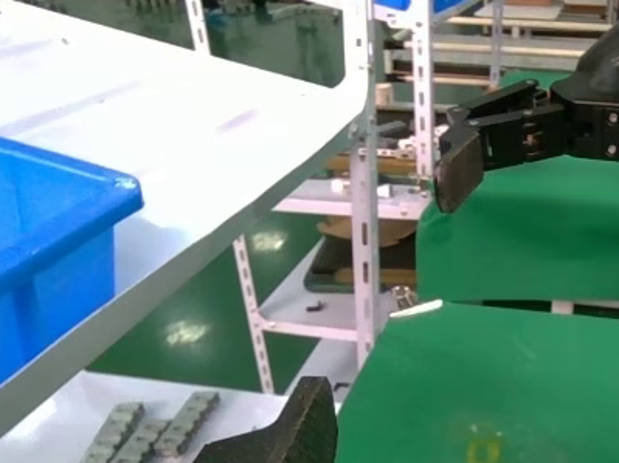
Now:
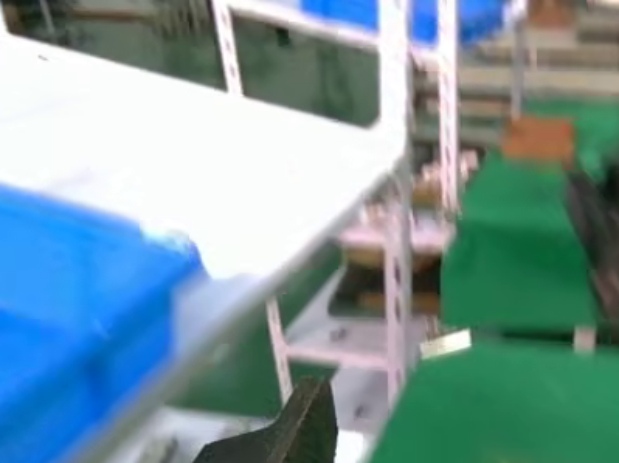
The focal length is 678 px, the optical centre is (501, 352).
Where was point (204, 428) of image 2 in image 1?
[172, 394]
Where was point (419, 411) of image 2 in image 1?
[389, 374]
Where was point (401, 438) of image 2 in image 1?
[368, 400]
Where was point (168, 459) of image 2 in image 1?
[134, 424]
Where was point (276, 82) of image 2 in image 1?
[254, 56]
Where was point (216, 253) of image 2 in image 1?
[168, 201]
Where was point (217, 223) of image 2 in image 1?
[171, 173]
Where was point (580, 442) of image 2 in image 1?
[551, 404]
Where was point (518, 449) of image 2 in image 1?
[489, 412]
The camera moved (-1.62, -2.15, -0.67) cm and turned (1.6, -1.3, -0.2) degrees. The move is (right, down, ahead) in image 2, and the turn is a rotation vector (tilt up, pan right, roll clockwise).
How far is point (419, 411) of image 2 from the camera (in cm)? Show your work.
Match in image 1: (389, 374)
Lens distortion: small
With the camera's turn undone = (389, 374) rotated by (-1.6, 1.3, 0.2) degrees = (405, 393)
Parallax in y = 393 - 411 = -18 px
Pixels from centre = 393 - 352 = 41 px
Depth = (focal length × move down - pixels from centre × move ahead) / parallax = (678 × (-2.15) - 41 × (-0.67)) / (-18) = (-1457.7 - (-27.47)) / (-18) = -1430.23 / (-18) = 79.5 cm
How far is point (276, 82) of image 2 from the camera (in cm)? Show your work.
Match in image 1: (254, 56)
Lens distortion: small
With the camera's turn undone = (254, 56) rotated by (-1.6, 1.3, 0.2) degrees = (275, 80)
Parallax in y = 80 - 82 = -2 px, too small to triangulate
Depth ≈ 420.8 cm
